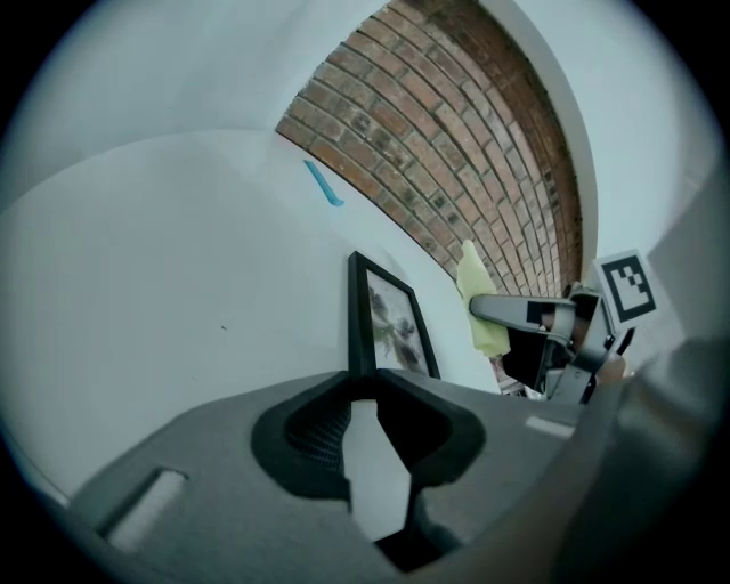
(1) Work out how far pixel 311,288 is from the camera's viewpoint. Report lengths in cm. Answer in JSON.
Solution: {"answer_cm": 13.7}
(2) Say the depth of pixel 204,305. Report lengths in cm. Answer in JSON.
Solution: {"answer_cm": 7.4}
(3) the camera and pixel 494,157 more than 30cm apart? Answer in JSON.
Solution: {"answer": true}
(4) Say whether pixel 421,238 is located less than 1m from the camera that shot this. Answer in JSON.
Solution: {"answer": true}
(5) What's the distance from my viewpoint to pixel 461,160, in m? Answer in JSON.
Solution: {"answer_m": 0.391}
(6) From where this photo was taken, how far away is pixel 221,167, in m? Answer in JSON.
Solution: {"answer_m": 0.137}
